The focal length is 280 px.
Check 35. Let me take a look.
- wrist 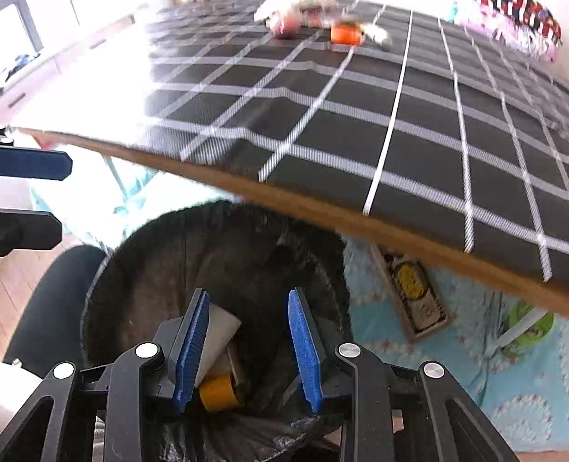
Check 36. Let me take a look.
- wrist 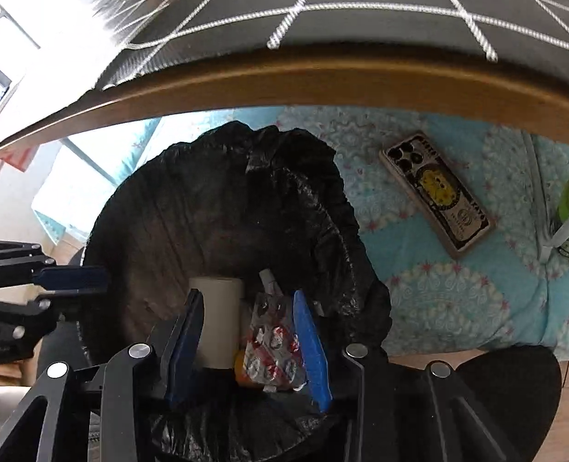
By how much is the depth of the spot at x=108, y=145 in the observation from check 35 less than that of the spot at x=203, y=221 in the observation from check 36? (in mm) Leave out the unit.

84

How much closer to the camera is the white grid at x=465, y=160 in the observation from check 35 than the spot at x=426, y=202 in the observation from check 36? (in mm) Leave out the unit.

161

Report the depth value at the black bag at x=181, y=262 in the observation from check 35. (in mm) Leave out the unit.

270

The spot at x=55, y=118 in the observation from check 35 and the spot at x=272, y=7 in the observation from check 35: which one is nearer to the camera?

spot at x=55, y=118 in the observation from check 35

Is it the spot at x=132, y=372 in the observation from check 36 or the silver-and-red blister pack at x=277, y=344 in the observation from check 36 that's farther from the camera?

silver-and-red blister pack at x=277, y=344 in the observation from check 36

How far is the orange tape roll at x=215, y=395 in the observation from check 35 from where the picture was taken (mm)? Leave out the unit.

278

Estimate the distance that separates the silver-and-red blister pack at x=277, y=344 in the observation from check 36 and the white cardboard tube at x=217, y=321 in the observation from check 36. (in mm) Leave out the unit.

71

